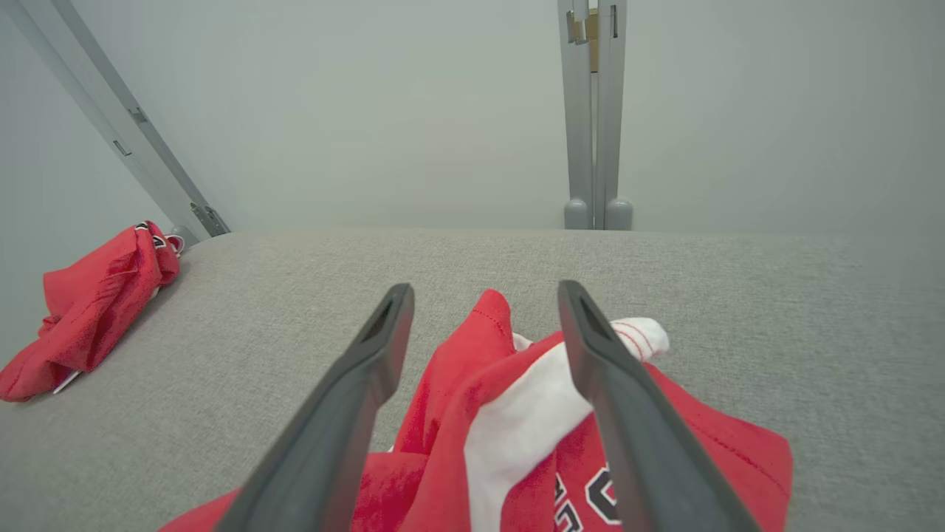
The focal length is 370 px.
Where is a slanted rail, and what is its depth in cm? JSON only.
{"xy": [111, 125], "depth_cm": 77.1}
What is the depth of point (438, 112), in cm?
58.7
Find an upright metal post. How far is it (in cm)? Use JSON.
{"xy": [594, 111], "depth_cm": 50.7}
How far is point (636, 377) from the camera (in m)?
0.075
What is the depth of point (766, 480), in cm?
12.9
